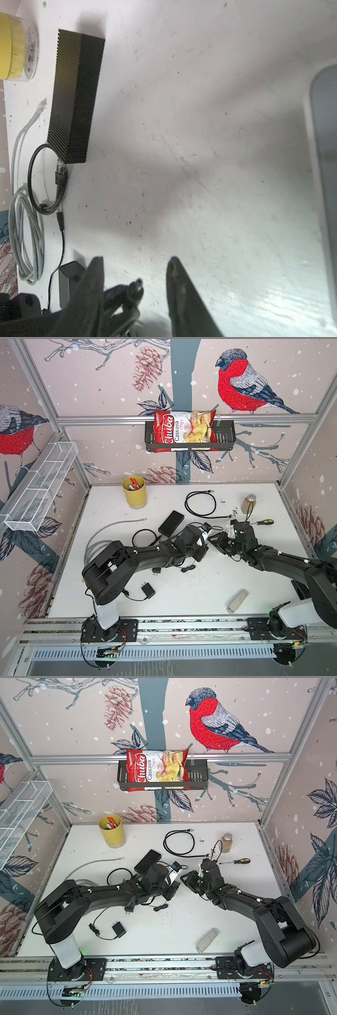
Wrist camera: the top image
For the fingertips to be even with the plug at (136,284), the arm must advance 0.3 inches.
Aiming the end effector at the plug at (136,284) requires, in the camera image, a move down.
